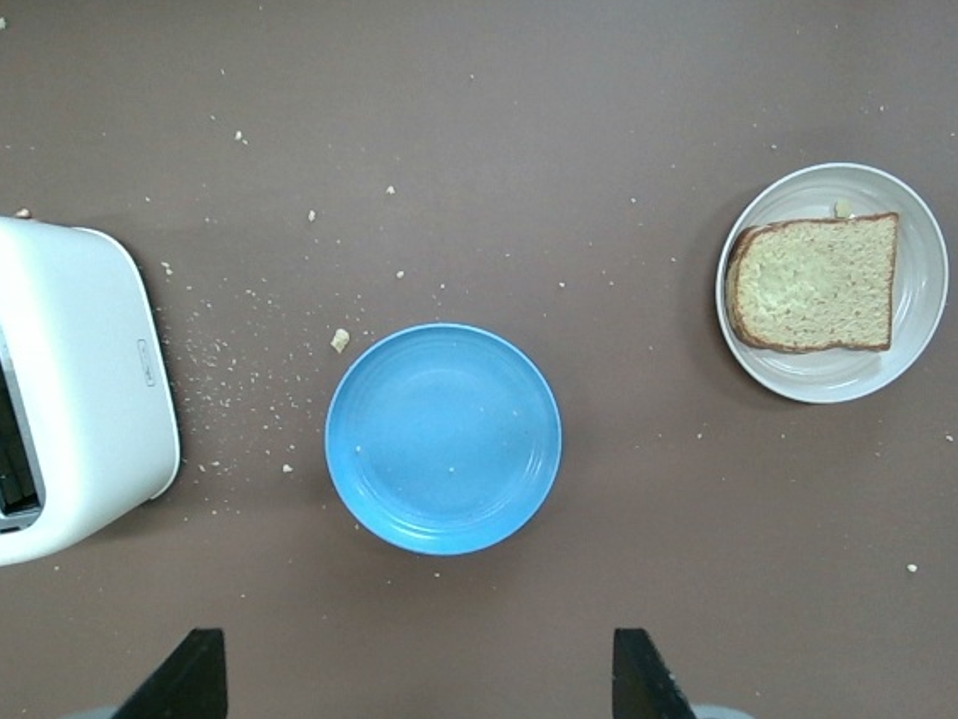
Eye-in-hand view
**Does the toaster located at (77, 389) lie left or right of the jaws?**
left

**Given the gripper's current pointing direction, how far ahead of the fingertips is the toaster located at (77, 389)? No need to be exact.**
256 mm

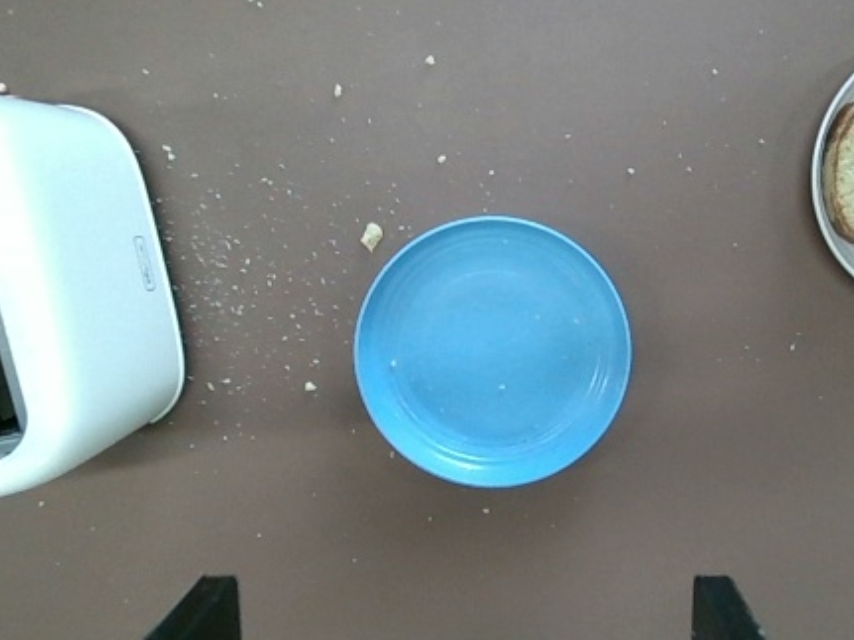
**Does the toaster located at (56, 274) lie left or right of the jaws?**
left

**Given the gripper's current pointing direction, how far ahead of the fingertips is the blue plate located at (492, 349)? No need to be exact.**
405 mm

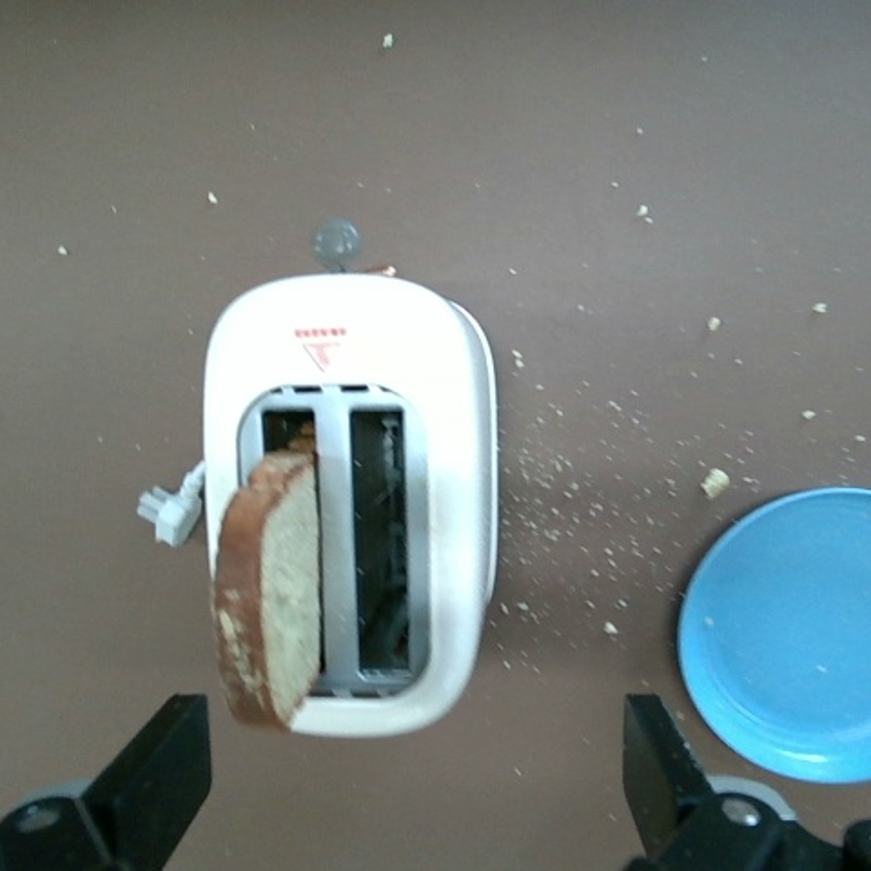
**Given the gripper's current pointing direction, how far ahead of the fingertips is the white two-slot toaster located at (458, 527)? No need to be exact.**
162 mm

